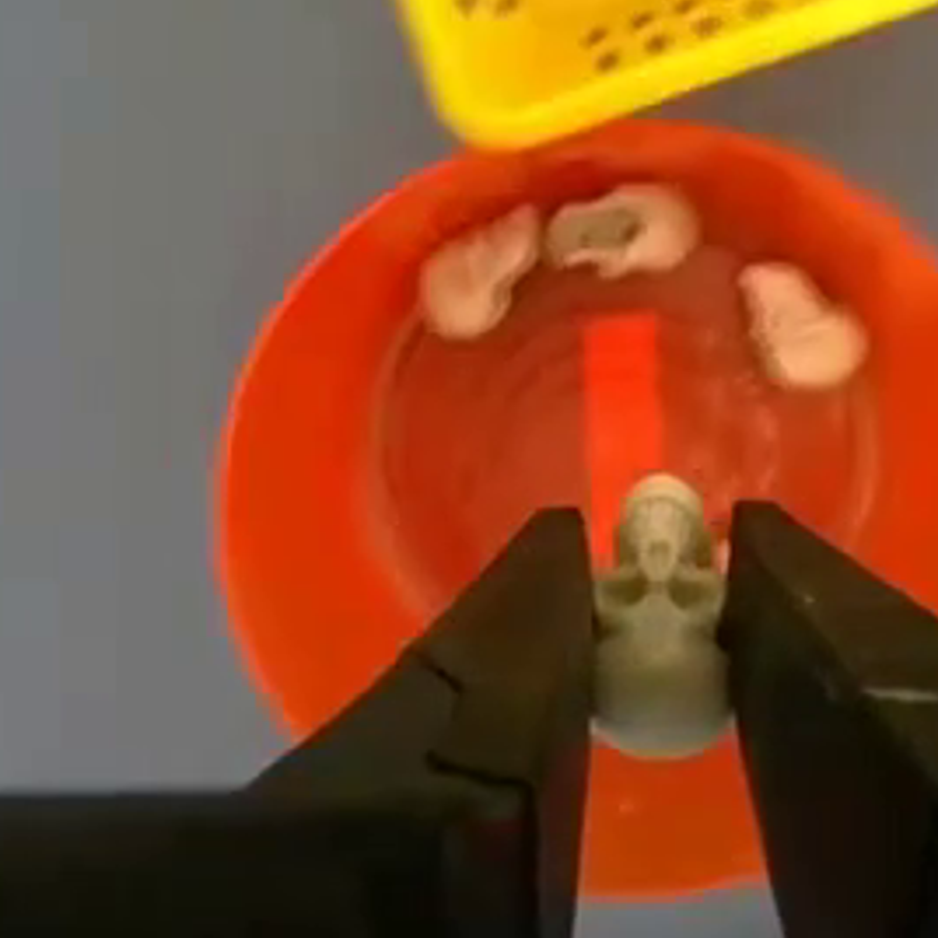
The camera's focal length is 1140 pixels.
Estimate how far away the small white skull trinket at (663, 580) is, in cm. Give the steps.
Actual size ≈ 2.5 cm
Opposite edges: (663, 474), (663, 757)
Size in pixels = 757 - 474 = 283 px
Distance = focal length · actual size / size in pixels = 1140 · 2.5 / 283 = 10.1 cm
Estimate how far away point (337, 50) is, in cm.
19.4
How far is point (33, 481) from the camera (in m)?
0.21
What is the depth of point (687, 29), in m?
0.15
